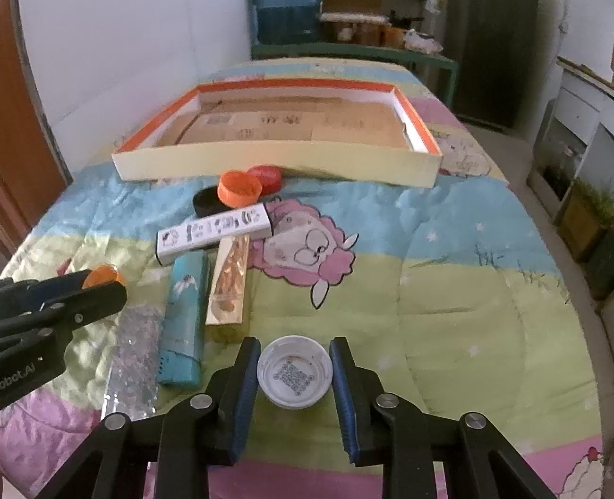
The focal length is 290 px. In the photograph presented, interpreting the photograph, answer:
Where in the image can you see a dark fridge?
(490, 32)

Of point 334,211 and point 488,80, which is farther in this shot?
point 488,80

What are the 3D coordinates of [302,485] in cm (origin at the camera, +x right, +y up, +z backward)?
(-0.1, -9.6, -9.0)

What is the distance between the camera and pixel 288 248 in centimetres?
18.2

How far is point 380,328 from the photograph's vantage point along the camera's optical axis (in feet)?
0.470

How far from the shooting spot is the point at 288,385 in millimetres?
110

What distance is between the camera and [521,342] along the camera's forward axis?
0.131 meters

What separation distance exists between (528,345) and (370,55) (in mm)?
1135

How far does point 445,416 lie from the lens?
0.109 m

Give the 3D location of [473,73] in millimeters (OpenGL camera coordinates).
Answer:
(1200, 1282, -1557)

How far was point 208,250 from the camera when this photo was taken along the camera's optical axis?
0.178 m

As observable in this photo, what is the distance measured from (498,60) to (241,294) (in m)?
2.393

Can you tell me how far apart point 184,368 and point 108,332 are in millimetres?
66

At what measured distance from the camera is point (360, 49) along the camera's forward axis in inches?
35.78

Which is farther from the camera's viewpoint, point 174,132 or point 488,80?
point 488,80

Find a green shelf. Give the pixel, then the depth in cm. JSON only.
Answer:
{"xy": [349, 48], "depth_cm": 91.2}

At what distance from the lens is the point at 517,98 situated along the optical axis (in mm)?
1608

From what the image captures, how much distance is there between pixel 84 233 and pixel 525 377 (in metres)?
0.336

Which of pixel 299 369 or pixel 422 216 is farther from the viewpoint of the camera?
pixel 422 216
